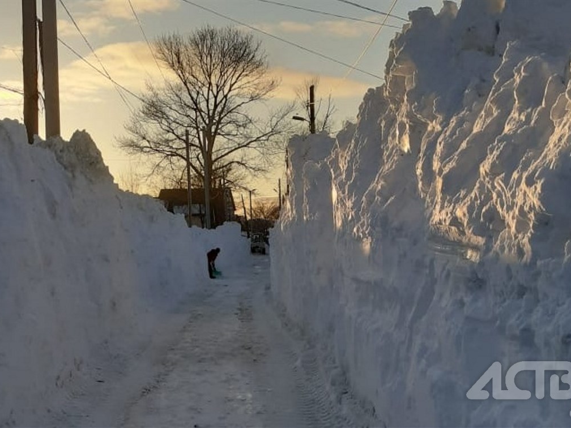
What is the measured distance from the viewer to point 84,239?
1133cm

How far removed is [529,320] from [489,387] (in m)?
0.58

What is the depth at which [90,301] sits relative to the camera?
35.6 ft

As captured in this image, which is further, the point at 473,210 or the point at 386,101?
the point at 386,101

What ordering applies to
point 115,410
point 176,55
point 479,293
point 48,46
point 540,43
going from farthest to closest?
point 176,55 > point 48,46 > point 115,410 > point 540,43 > point 479,293

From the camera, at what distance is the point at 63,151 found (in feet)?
38.8

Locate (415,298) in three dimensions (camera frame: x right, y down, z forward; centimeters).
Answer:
(109, 71, 561)

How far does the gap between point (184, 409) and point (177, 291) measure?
40.9ft

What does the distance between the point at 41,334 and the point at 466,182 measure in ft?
17.6

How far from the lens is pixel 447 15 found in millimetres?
7078

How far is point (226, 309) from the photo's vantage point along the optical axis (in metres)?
17.2

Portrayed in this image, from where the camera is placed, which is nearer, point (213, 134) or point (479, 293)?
point (479, 293)

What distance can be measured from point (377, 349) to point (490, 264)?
2.41 meters

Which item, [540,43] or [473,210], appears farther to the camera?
[540,43]

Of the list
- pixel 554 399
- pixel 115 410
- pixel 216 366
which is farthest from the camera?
pixel 216 366

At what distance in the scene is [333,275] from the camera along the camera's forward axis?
34.6 feet

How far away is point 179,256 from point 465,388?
60.7 feet

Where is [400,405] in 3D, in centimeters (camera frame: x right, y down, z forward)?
(93, 156, 546)

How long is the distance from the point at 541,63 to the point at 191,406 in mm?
5253

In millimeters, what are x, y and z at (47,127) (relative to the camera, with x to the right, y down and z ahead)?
(-4726, -1714, 13328)

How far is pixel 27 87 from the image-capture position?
1299 centimetres

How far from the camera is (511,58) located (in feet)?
17.5

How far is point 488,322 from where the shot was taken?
4.16 meters
